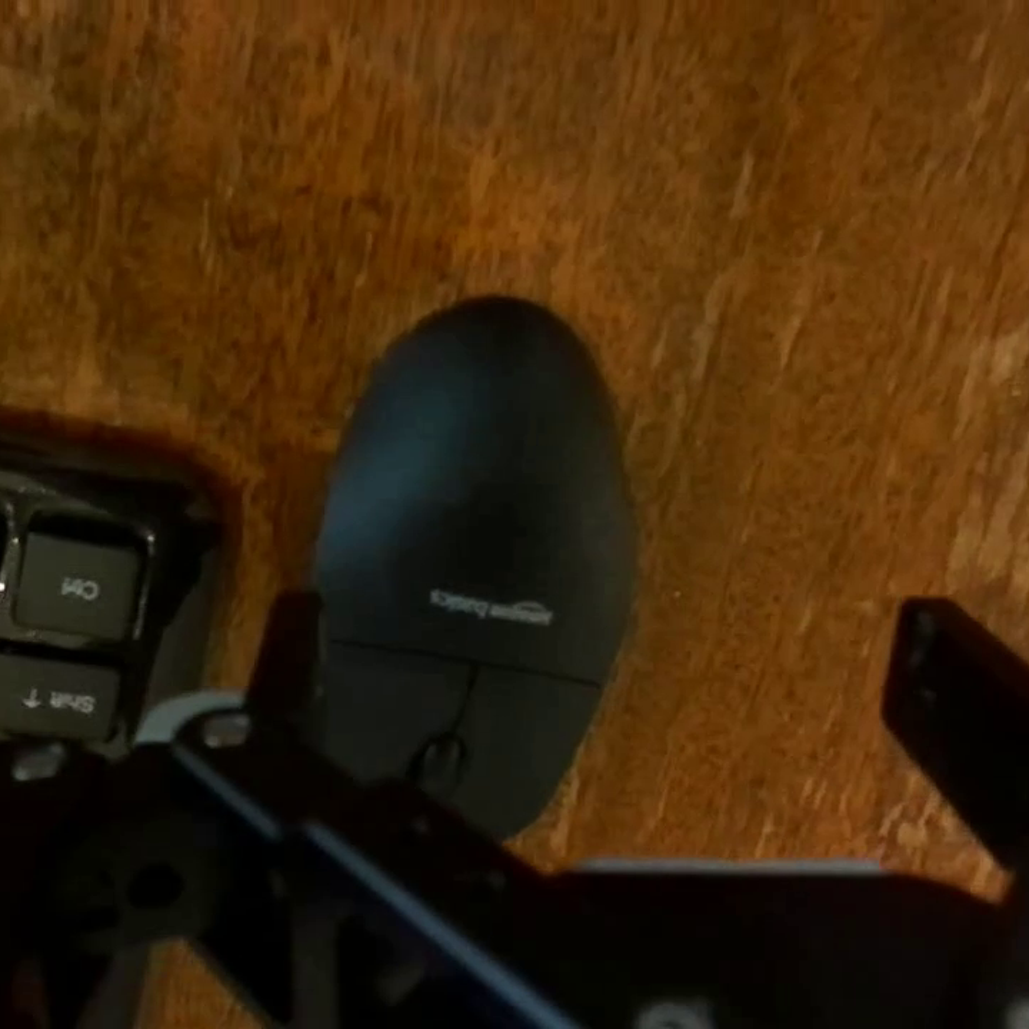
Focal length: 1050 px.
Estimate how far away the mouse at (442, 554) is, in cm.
19.5
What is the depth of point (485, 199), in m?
0.190
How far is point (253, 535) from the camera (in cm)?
20.0
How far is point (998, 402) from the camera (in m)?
0.219
